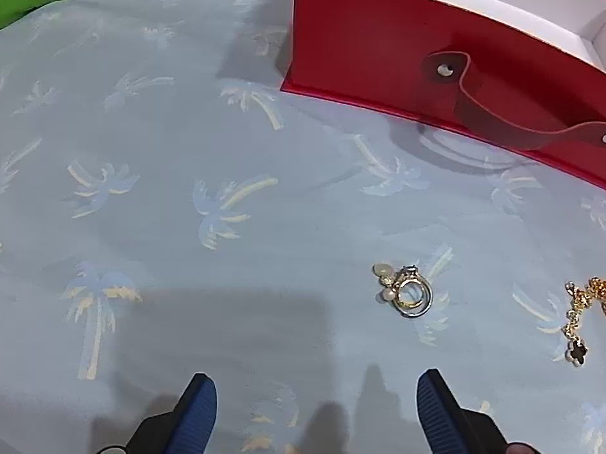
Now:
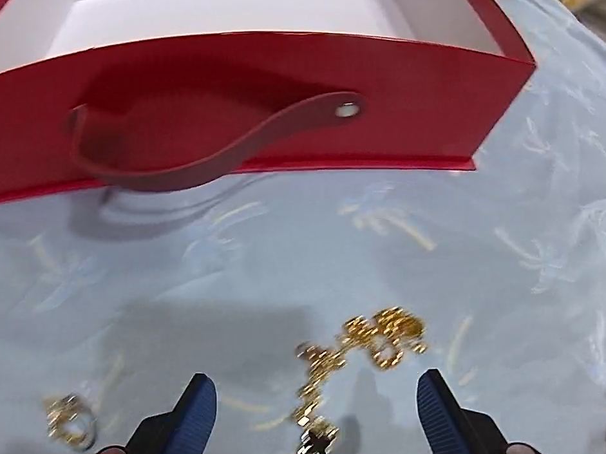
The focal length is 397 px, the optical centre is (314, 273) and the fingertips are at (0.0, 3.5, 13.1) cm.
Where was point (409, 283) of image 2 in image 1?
out of view
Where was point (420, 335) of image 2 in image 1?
out of view
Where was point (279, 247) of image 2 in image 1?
[550, 214]
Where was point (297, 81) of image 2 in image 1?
[591, 108]
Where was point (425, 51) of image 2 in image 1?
out of view
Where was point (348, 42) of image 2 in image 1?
out of view
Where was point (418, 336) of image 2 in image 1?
out of view
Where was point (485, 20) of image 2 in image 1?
out of view
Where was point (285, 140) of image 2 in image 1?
[564, 144]
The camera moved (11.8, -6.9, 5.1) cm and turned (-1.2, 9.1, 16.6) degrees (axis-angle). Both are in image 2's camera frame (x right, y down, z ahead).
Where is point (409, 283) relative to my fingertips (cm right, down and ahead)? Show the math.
Match in image 1: out of view, so can't triangulate
Depth ≈ 19.5 cm
Right of the camera = (x − centre x) × depth ÷ focal length = (409 − 314) × 19.5 ÷ 397 = 4.7 cm
Down from the camera = (y − centre y) × depth ÷ focal length = (283 − 273) × 19.5 ÷ 397 = 0.5 cm
From the fingertips = (right, down, depth) − fingertips = (4.7, 0.5, 19.5) − (0.0, 3.5, 13.1) = (4.7, -3.0, 6.4) cm
Would the fingertips close on that exact spot? no
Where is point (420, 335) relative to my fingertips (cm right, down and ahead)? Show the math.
Match in image 1: out of view, so can't triangulate
Depth ≈ 18.2 cm
Right of the camera ≈ 5.1 cm
Down from the camera ≈ 2.9 cm
From the fingertips = (right, down, depth) − fingertips = (5.1, 2.9, 18.2) − (0.0, 3.5, 13.1) = (5.1, -0.6, 5.1) cm
Would the fingertips close on that exact spot? no
